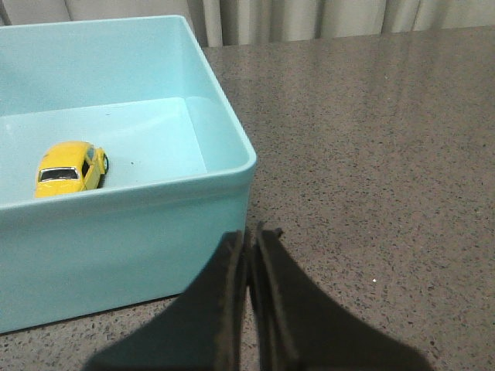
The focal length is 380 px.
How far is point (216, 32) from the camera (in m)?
0.659
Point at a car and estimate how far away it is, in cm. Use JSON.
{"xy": [73, 166], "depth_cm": 30.2}
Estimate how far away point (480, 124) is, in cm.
43.6
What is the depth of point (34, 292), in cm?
21.2
